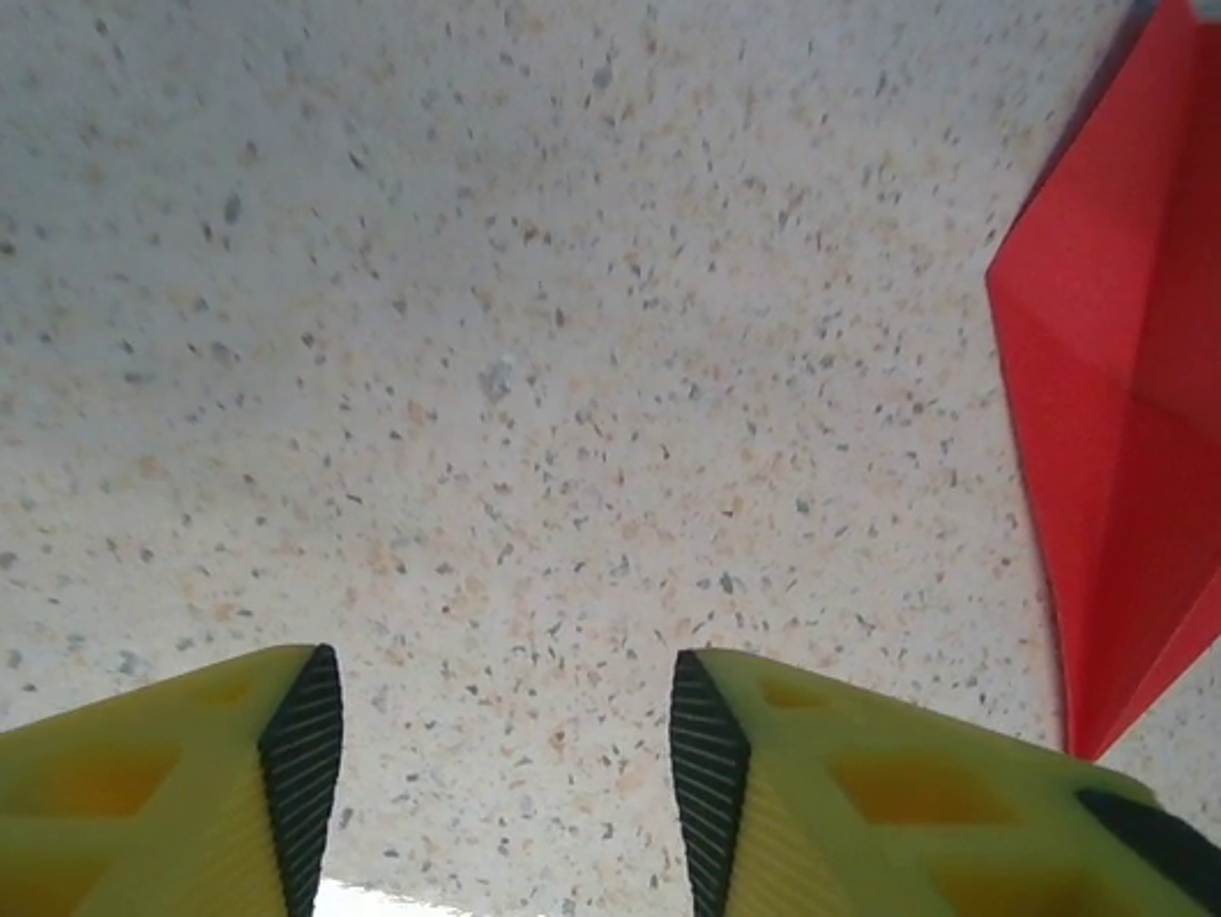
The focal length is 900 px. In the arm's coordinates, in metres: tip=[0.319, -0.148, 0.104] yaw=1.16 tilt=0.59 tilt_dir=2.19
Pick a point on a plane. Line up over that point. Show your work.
Plane: at (1127, 411)
Where the gripper would land: (356, 541)
Gap right in the image ≈ 0.207 m
Gap up in the image ≈ 0.025 m
Image right, in the arm's axes = (cos(yaw), sin(yaw)) = (cos(1.16), sin(1.16)) = (0.399, 0.917)
Image up, in the arm's axes = (-sin(yaw), cos(yaw)) = (-0.917, 0.399)
Move = gap right * image right + gap up * image up = 0.207 * (0.399, 0.917) + 0.025 * (-0.917, 0.399) = (0.060, 0.200) m
Goal = tip + move = (0.319, -0.148) + (0.060, 0.200) = (0.379, 0.052) m
Distance to move = sqrt(0.060^2 + 0.200^2) = 0.209 m
Lined up before moving (within 0.02 m)? 0.209 >= 0.02, so no
